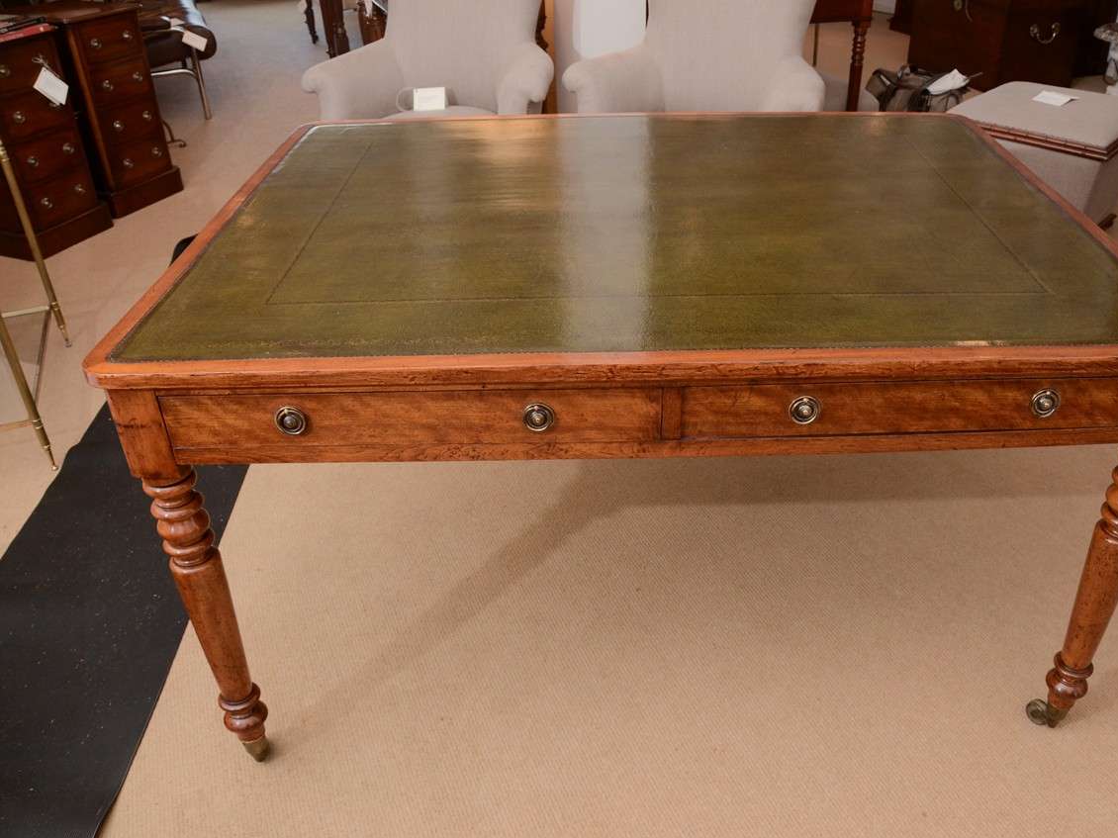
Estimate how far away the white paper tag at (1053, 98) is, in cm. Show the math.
Edge pixels: (1036, 94), (1071, 102)
True size ≈ 13.9 cm
Size in the image = √((1071 − 1036)² + (102 − 94)²) = 36 px
Focal length ≈ 980 px
Distance from the camera = focal length × true size / size in the image = 980 × 13.9 / 36 = 378.4 cm
